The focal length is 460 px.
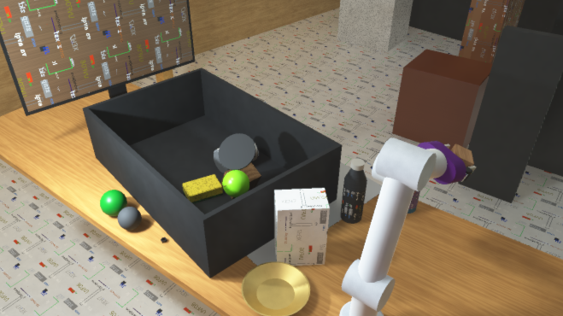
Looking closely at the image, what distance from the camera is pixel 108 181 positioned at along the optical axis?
1263mm

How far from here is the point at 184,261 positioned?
3.381 ft

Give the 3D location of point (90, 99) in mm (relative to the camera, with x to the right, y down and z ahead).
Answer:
(-702, -216, 1656)

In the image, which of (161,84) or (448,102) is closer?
(161,84)

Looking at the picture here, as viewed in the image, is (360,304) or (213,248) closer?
(360,304)

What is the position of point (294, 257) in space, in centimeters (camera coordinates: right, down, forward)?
(2.7, 21.6, 100.8)

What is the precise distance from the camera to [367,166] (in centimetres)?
269.2

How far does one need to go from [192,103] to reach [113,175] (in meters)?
0.37

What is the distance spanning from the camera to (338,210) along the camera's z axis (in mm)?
1175

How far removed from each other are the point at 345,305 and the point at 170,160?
0.68 meters

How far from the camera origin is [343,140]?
2.92 metres

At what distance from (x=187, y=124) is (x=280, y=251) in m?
0.67

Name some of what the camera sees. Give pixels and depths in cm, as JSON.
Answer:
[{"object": "monitor", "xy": [93, 29], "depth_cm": 134.1}, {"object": "ball", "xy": [113, 202], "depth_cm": 110.8}, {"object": "coaster", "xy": [237, 151], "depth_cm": 114.3}]

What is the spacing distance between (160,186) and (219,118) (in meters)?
0.52

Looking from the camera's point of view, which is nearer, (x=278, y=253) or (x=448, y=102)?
(x=278, y=253)

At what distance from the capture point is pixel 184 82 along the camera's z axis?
1.44 meters

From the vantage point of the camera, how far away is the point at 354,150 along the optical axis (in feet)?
9.27

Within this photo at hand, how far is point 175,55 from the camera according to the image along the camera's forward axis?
1.57 metres
